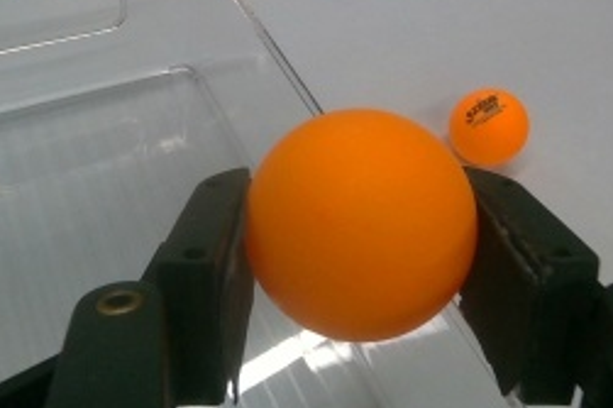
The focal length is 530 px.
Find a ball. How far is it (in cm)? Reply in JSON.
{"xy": [360, 223], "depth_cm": 7.0}
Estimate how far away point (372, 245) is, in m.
0.070
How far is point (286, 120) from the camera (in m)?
0.286
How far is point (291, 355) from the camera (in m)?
0.213
